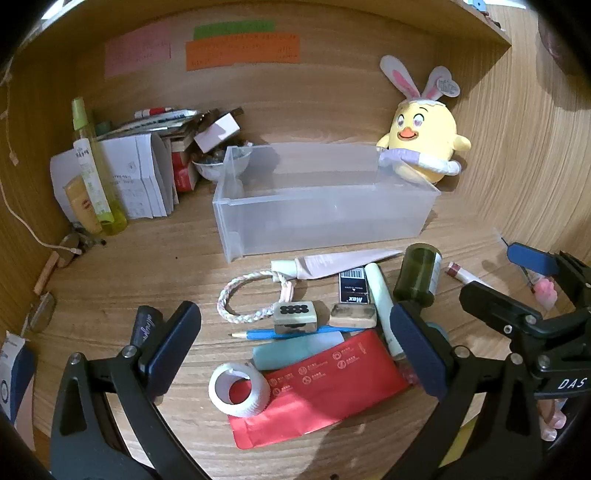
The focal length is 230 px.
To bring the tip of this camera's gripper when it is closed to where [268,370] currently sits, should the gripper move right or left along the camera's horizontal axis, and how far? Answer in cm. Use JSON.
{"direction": "left", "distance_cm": 2.0}

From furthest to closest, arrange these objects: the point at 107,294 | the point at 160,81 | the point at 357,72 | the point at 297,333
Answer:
the point at 357,72, the point at 160,81, the point at 107,294, the point at 297,333

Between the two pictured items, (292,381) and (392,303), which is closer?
(292,381)

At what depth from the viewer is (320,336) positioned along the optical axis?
0.550 ft

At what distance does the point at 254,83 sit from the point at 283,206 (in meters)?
0.294

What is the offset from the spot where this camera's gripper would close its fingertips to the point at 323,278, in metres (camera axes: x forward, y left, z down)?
(0.100, -0.028, 0.006)

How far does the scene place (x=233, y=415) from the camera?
0.361ft

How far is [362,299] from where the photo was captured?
0.661ft

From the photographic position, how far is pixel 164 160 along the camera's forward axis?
277 mm

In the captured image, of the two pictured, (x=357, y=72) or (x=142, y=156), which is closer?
(x=142, y=156)

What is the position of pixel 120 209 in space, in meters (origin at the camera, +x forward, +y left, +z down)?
(0.279, 0.277, -0.047)

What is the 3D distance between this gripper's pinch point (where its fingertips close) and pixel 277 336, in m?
0.062

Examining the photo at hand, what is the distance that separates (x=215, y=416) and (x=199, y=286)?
0.131 metres

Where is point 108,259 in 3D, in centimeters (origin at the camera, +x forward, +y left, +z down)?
(23.3, 25.9, 2.9)

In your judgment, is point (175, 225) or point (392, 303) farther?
point (175, 225)

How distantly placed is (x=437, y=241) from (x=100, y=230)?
1.678ft

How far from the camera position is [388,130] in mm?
449

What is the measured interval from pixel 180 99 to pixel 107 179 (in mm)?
201

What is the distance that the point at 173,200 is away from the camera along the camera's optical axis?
0.329 meters

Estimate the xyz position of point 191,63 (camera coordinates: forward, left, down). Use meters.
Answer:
(0.284, 0.188, -0.316)

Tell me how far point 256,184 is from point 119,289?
258 mm

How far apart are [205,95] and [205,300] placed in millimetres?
358

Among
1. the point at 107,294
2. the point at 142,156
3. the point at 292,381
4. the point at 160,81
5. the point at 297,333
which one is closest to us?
the point at 292,381

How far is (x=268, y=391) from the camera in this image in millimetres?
128

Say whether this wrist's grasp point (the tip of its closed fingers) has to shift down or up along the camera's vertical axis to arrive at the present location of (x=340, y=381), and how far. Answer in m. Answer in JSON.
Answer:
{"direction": "down", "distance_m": 0.063}

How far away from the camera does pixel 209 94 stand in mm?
334

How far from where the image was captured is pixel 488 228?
1.018 feet
